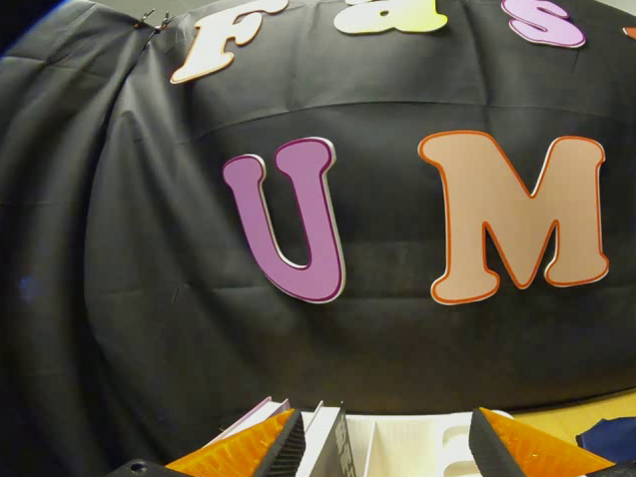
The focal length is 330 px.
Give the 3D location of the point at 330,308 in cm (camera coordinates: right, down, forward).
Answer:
(2.1, 14.1, 55.5)

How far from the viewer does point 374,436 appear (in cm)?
31.8

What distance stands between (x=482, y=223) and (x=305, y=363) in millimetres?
439

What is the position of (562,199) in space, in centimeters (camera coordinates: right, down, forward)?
(38.4, -8.9, 40.2)

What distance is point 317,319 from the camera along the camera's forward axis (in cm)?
56.7

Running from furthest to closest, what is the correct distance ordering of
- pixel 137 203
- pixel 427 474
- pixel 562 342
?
pixel 137 203, pixel 562 342, pixel 427 474

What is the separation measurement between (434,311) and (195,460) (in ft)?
1.590

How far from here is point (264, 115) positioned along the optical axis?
0.549m

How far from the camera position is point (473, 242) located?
447mm

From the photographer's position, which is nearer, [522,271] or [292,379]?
[522,271]

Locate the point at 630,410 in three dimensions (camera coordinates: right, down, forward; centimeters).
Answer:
(61.7, 38.1, 31.2)

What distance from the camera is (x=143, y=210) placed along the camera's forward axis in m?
0.589

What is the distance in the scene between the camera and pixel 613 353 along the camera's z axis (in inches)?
15.38

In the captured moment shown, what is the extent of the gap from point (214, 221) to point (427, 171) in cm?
40.3

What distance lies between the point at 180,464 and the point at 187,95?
28.57 inches

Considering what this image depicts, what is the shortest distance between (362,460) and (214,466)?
0.365 metres

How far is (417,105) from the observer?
47.5 centimetres

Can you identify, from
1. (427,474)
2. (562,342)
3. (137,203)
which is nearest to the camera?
(427,474)

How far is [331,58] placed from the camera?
0.522 metres

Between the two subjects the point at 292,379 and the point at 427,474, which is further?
the point at 292,379

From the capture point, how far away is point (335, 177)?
20.23 inches

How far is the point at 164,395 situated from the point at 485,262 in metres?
0.704

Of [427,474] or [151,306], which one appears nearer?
[427,474]
